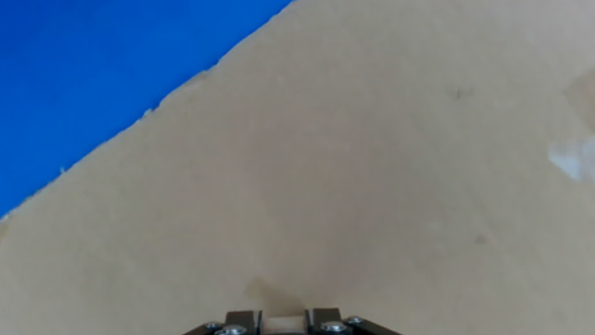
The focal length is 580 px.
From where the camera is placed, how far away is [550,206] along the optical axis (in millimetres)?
270

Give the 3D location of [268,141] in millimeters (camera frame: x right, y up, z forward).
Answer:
(-14, 13, 279)

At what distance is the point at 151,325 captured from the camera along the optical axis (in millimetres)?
283

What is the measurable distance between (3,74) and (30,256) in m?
0.093

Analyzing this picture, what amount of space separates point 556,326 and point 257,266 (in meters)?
0.142

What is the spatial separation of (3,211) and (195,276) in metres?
0.104

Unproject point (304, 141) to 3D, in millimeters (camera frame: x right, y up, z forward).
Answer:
(3, 13, 278)

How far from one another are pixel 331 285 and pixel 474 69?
122 millimetres

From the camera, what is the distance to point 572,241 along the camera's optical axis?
0.270m

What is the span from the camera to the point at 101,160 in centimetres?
28.6

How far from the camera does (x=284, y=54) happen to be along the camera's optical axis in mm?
280

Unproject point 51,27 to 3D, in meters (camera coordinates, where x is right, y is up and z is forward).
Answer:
(-0.123, 0.070, 0.289)

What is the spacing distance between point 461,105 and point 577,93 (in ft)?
0.171

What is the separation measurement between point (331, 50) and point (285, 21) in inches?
1.05

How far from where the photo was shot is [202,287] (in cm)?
28.1

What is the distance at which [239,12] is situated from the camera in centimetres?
28.2

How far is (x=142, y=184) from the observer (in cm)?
28.4

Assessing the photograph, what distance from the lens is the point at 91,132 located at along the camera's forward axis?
28.7cm
